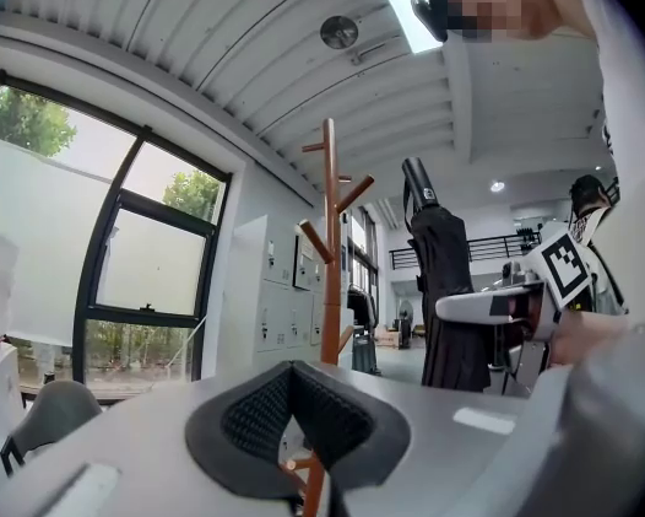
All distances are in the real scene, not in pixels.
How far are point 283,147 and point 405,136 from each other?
4.470 feet

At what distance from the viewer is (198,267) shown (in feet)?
4.68

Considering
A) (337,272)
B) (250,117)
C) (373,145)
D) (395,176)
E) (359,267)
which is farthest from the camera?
(359,267)

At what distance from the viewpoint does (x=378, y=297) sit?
20.167 ft

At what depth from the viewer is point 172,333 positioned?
115.7cm

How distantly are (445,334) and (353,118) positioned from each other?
2.08m

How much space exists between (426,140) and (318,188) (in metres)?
1.54

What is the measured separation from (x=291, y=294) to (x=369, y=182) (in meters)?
1.11

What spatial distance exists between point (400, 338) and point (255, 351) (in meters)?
5.60

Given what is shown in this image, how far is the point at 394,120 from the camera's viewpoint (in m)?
1.66

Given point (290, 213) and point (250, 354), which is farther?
point (290, 213)

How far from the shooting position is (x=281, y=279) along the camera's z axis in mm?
1259

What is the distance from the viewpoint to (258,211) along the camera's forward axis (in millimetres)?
1767

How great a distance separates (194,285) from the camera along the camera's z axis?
1372 mm

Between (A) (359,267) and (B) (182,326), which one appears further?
(A) (359,267)

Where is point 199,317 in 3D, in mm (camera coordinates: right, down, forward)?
(-1045, 499, 1317)

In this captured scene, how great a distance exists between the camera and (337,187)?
1.336 feet

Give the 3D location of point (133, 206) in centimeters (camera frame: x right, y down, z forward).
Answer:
(-139.8, -42.8, 95.3)

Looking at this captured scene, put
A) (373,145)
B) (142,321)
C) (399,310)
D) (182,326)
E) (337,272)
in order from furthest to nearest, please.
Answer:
(399,310) > (373,145) > (182,326) > (142,321) > (337,272)

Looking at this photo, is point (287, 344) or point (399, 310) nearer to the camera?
point (287, 344)

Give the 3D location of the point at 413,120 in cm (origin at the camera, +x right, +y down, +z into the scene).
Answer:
(96.6, -140.6, 162.1)

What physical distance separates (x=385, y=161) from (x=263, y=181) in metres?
1.54

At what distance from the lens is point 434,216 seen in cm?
21.5
